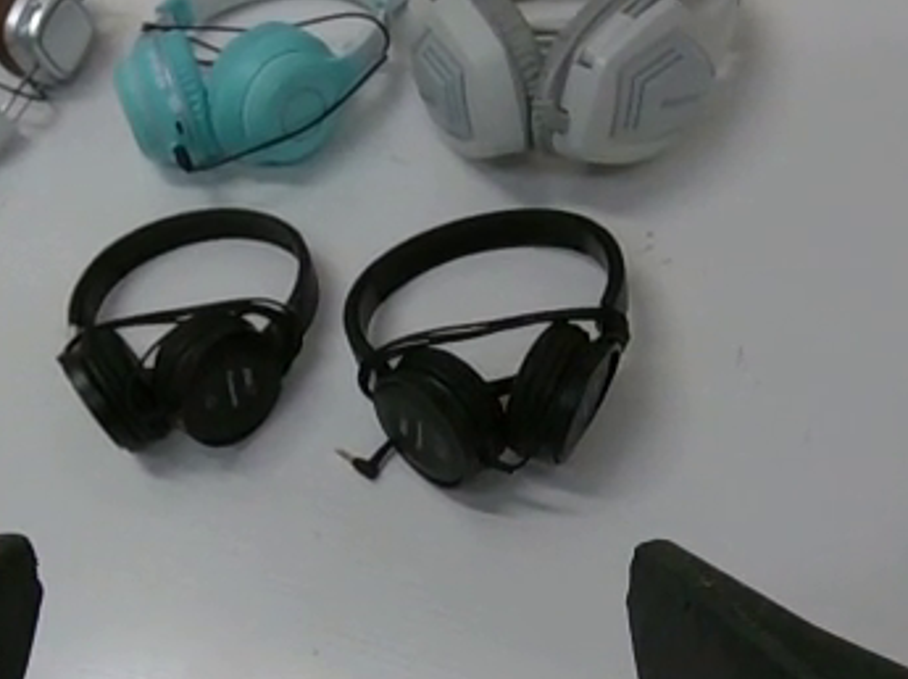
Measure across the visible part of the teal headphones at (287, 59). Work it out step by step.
Physical size ≈ 17.0 cm
Opposite edges: (115, 70), (386, 53)
Size in the image = √((386 − 115)² + (70 − 53)²) = 272 px
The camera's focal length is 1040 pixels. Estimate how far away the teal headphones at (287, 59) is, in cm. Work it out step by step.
Distance from the camera = focal length × physical size / size in the image = 1040 × 17.0 / 272 = 65.0 cm
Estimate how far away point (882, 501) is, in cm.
47.2
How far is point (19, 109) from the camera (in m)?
0.73
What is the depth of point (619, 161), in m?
0.57
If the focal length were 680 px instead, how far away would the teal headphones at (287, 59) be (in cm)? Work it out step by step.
Distance from the camera = focal length × physical size / size in the image = 680 × 17.0 / 272 = 42.5 cm
